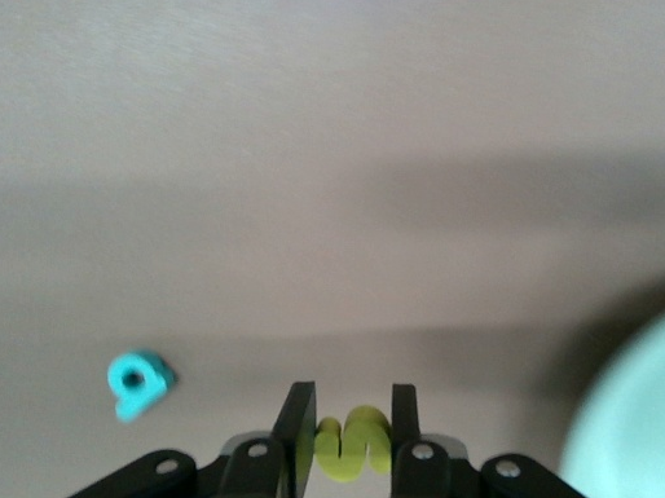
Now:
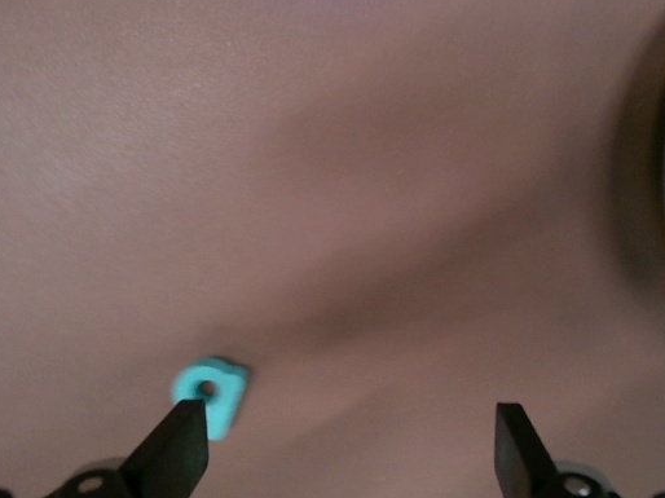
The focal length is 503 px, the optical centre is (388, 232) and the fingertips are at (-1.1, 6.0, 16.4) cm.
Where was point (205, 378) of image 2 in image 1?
[138, 368]
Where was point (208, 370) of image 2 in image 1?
[144, 363]
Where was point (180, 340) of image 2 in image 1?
[132, 332]
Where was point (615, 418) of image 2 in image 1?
out of view
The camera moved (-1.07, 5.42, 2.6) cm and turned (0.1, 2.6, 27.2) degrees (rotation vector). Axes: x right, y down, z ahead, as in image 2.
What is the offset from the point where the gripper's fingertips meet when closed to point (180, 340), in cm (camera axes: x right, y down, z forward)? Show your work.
In image 1: (132, 332)
Lens distortion: small
Without the rotation = (132, 332) rotated by (-0.1, -2.6, -27.2) degrees = (180, 449)
Parallax in y = 449 - 340 = 109 px
Pixels from centre = 449 - 232 = 217 px
Depth = (focal length · move down - pixels from centre · move ahead) / parallax = (503 · 5.42 - 217 · 2.6) / 109 = (2726.26 - 564.2) / 109 = 2162.06 / 109 = 19.8 cm
Right of the camera = (x - centre x) · depth / focal length = (180 - 388) · 19.8 / 503 = -8.2 cm
Down from the camera = (y - centre y) · depth / focal length = (340 - 232) · 19.8 / 503 = 4.3 cm
Offset = (right, down, depth) - fingertips = (-8.2, 4.3, 19.8) - (-1.1, 6.0, 16.4) = (-7.1, -1.7, 3.4) cm
Between the fingers? no
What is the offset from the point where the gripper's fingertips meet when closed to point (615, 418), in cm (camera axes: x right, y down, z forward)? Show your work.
In image 1: out of view, so can't triangulate
Estimated depth ≈ 23.5 cm
Right of the camera = (x - centre x) · depth / focal length = (615 - 388) · 23.5 / 503 = 10.6 cm
Down from the camera = (y - centre y) · depth / focal length = (418 - 232) · 23.5 / 503 = 8.7 cm
Offset = (right, down, depth) - fingertips = (10.6, 8.7, 23.5) - (-1.1, 6.0, 16.4) = (11.7, 2.7, 7.1) cm
Between the fingers? no
